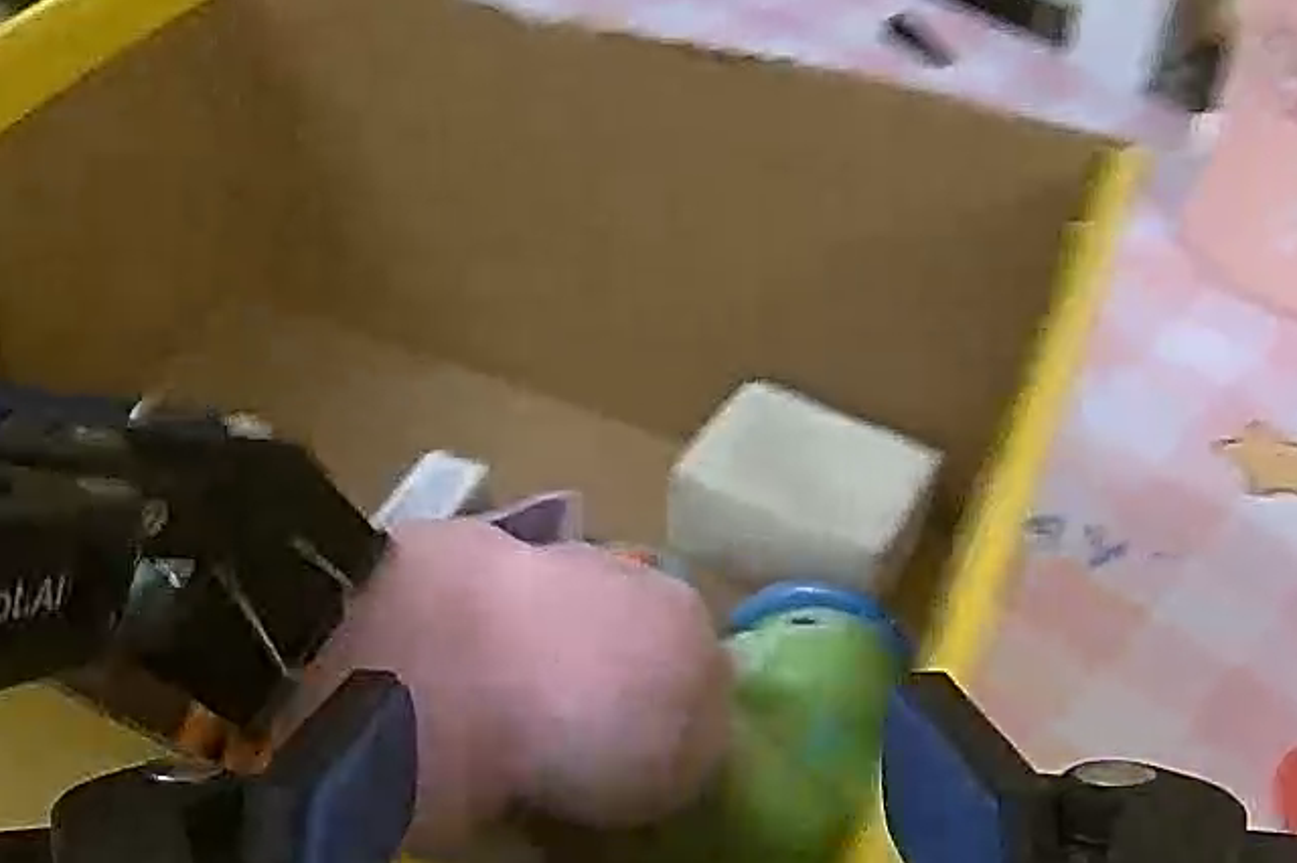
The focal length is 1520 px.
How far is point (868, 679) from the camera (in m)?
0.280
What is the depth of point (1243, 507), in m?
0.391
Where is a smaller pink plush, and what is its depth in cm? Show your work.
Location: (564, 677)
Endpoints: (357, 595), (691, 800)
Size in the image = √((691 − 357)² + (800 − 595)²) = 392 px
Real size ≈ 6.3 cm
Distance = focal length × real size / size in the image = 1520 × 6.3 / 392 = 24.4 cm
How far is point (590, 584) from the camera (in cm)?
24.5
